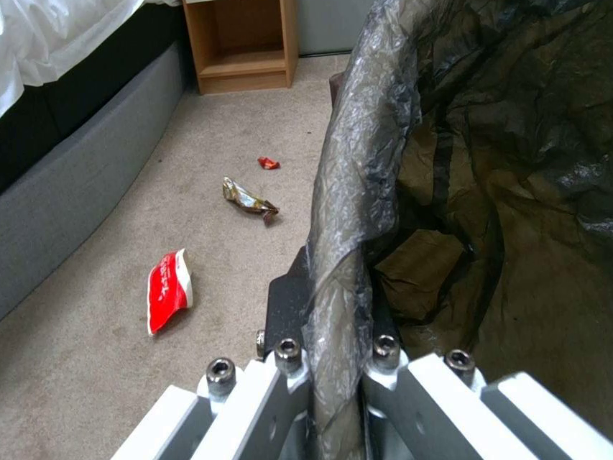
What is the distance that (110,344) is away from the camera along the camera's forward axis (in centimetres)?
52.5

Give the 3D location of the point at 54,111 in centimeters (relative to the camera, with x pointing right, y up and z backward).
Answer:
(-52.5, 18.7, -70.7)

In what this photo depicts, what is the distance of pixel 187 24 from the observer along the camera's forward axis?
4.010ft

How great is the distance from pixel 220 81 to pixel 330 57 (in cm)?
47.1

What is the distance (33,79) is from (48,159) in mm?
117

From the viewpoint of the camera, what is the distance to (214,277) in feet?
2.10

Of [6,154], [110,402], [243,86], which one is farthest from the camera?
[243,86]

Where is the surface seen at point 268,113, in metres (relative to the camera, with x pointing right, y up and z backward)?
(-0.119, 0.272, -1.098)

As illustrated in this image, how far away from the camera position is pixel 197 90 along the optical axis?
127.9cm

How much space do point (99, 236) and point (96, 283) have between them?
13.4 centimetres

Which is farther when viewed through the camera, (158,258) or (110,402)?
(158,258)

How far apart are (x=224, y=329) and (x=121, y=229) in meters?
0.33

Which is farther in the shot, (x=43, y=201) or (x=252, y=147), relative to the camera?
(x=252, y=147)

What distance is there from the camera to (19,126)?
2.046 feet

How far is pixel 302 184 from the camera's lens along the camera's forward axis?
835 mm

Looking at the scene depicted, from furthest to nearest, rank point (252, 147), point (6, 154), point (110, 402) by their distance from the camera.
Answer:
point (252, 147) → point (6, 154) → point (110, 402)

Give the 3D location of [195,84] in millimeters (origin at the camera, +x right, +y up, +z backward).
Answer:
(-420, 414, -1319)

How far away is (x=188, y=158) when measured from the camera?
93.0 centimetres

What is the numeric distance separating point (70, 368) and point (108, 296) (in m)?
0.12

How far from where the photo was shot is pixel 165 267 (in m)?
0.61

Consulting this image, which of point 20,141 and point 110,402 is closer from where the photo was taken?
point 110,402

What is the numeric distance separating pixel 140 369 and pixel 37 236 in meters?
0.35

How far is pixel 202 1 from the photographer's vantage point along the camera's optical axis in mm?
1200
